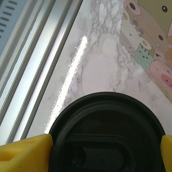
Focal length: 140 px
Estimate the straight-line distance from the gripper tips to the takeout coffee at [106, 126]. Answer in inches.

0.4

